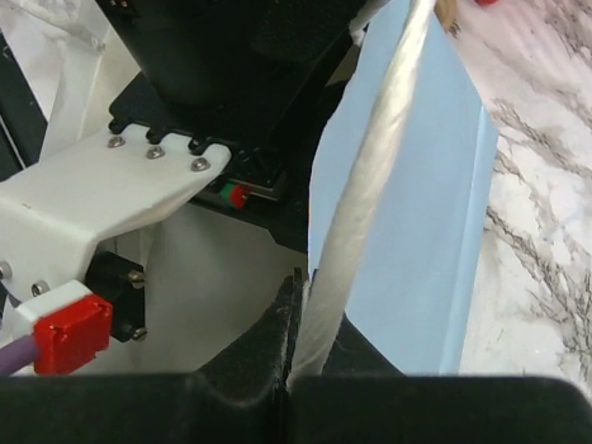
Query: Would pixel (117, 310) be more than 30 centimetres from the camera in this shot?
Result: nope
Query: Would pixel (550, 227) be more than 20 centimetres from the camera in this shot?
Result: yep
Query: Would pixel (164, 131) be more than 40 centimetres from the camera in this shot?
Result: nope
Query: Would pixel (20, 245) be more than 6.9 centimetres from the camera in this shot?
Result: yep
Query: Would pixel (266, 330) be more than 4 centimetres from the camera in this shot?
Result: yep
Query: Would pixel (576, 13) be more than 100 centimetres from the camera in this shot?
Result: nope
